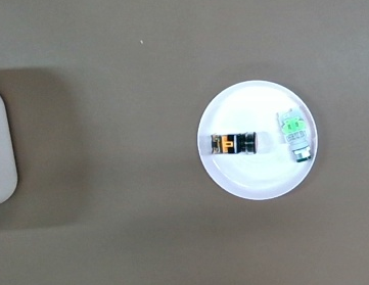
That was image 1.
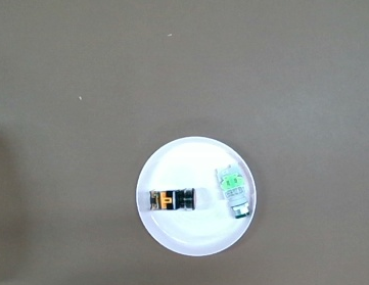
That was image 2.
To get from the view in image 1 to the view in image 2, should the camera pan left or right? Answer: right
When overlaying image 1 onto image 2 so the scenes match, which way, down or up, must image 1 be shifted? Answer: down
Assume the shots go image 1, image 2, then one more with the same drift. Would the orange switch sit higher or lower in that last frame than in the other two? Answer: lower
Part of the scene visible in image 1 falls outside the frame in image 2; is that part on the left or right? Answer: left
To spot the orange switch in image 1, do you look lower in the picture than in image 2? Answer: no
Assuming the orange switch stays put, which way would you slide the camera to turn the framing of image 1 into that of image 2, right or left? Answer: right
